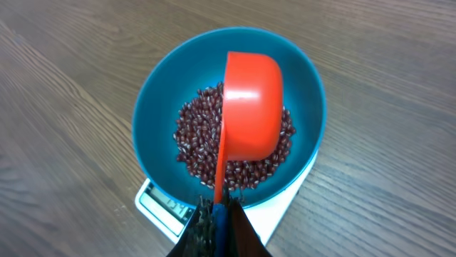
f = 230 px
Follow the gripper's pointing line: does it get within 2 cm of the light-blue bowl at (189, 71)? No
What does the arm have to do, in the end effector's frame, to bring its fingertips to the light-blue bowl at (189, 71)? Left 4.1 cm; up 2.3 cm; forward 18.2 cm
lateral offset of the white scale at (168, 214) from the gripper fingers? Left 6.6 cm
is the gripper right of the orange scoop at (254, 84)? No
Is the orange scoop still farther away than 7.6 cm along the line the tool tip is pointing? No
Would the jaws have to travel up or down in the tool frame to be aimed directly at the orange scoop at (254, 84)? Up
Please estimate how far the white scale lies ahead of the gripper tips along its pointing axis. Approx. 12.4 cm
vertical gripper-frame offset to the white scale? Down 12.6 cm
